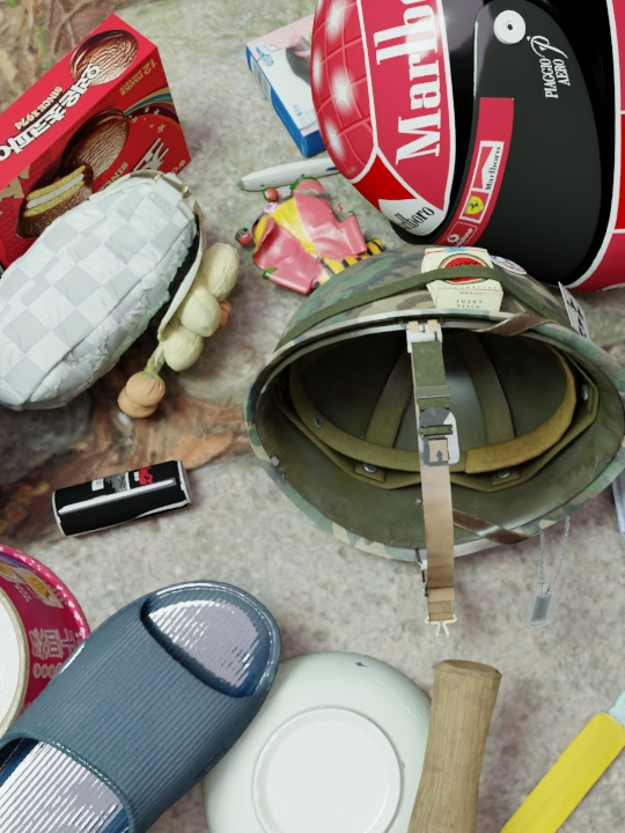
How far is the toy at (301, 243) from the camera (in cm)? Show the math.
Edges: (266, 190), (346, 267)
Real size ≈ 7.6 cm
Size in the image = sqrt((346 - 266)^2 + (267 - 190)^2) = 111 px
Focal length ≈ 1060 px
Depth = focal length * real size / size in the image = 1060 * 7.6 / 111 = 72.6 cm
